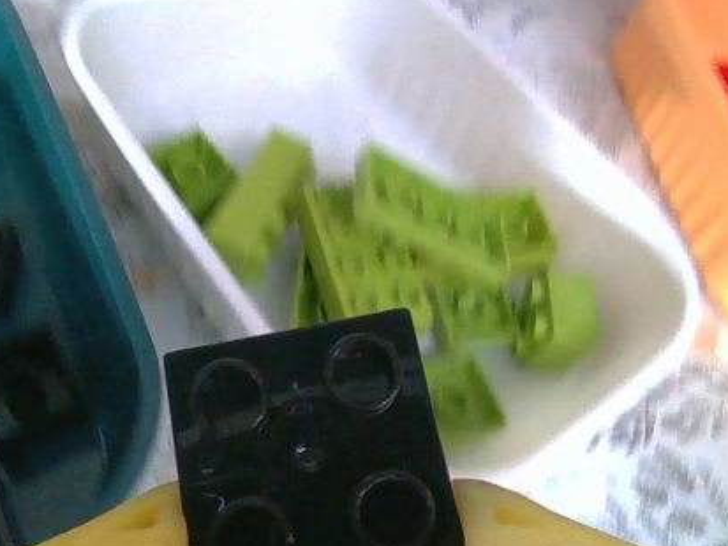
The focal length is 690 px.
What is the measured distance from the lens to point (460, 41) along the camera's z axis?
0.305 metres

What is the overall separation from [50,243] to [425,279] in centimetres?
14.8

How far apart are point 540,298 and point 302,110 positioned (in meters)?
0.150

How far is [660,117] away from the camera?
1.219 feet

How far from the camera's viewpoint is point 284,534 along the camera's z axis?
82mm

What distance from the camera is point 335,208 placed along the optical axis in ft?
0.845

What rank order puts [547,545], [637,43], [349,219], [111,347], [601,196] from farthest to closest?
1. [637,43]
2. [601,196]
3. [349,219]
4. [111,347]
5. [547,545]

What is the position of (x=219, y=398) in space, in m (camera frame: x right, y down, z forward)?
(-0.019, 0.016, 0.088)

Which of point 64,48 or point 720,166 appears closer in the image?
point 64,48

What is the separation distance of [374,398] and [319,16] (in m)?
0.291

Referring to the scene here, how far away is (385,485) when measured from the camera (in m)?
0.086

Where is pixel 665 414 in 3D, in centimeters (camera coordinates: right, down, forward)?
(12.8, 6.0, 29.9)

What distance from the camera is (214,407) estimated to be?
8.7 centimetres

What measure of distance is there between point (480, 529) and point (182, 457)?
37 millimetres

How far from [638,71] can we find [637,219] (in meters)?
0.157

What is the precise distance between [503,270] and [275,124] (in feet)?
0.456

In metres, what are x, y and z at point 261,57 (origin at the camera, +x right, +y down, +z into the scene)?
(-0.052, -0.109, 0.344)

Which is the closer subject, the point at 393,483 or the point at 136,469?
the point at 393,483

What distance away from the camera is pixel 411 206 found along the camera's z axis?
25.3cm

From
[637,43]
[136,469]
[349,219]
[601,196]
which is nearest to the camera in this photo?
[136,469]

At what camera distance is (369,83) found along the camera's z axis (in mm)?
355

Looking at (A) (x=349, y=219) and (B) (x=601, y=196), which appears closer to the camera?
(A) (x=349, y=219)

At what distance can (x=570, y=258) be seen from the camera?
0.300 m
